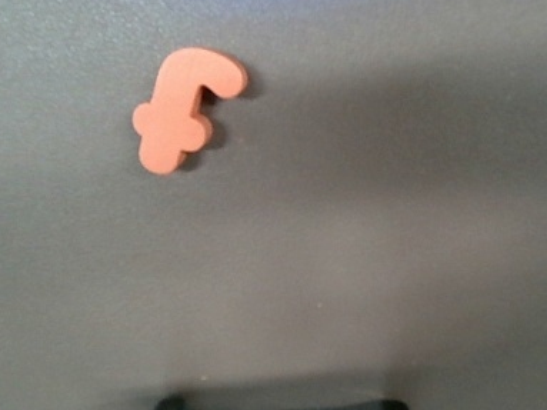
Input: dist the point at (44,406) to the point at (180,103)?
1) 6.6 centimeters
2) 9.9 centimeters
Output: 2)
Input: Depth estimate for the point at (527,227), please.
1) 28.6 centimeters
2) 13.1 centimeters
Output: 2)
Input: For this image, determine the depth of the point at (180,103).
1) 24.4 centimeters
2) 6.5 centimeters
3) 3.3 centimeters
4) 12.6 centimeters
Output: 4)
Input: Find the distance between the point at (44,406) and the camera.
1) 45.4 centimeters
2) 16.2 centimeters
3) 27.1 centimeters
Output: 2)
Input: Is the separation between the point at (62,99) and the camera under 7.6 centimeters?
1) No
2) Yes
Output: 1)
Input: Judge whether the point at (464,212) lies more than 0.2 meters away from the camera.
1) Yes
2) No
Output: 2)
